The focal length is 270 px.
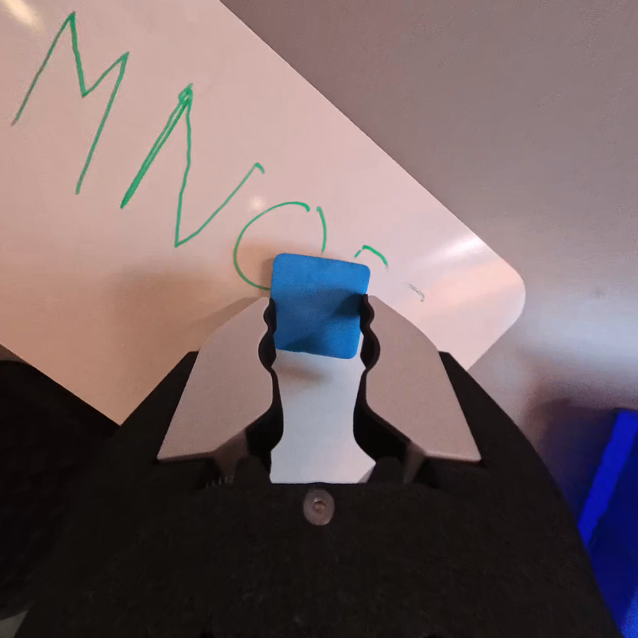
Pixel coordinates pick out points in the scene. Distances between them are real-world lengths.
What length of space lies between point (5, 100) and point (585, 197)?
12.50 inches

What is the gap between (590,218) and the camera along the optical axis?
148mm

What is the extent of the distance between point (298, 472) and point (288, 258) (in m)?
0.141

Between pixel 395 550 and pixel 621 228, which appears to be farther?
pixel 621 228

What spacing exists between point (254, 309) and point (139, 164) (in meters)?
0.112

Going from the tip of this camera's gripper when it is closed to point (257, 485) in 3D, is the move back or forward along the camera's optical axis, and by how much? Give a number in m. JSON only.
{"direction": "back", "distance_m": 0.088}

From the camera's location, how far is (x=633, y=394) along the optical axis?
0.541ft

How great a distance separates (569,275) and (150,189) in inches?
9.56

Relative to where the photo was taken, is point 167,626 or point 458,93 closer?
point 167,626

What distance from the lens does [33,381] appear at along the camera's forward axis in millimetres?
164

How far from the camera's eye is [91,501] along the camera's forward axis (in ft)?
0.176

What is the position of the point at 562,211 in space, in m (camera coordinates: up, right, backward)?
(0.059, 0.134, -0.148)

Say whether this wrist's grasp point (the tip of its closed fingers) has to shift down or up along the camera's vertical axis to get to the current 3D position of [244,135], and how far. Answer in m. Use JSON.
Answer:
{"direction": "up", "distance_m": 0.090}

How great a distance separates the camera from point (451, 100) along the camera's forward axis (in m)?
0.140

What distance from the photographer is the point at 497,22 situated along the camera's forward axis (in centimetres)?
13.3

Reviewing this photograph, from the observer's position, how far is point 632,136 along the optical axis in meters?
0.140

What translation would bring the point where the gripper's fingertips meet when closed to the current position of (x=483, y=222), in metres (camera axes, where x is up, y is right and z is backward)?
(0.045, 0.092, -0.005)

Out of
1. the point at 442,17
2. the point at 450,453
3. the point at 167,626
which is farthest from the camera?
the point at 442,17

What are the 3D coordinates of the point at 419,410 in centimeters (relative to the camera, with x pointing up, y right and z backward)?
(-2.5, 2.7, -7.2)

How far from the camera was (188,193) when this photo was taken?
150mm

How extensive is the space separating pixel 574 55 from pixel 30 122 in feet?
0.939

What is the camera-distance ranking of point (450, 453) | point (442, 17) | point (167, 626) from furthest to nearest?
1. point (442, 17)
2. point (450, 453)
3. point (167, 626)

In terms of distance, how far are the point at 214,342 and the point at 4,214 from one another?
169 mm

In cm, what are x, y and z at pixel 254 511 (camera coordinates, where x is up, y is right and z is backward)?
(-3.5, -1.2, -4.9)

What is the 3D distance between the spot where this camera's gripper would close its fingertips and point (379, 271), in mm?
42

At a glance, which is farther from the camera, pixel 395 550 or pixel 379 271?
pixel 379 271

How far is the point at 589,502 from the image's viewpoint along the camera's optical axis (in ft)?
0.559
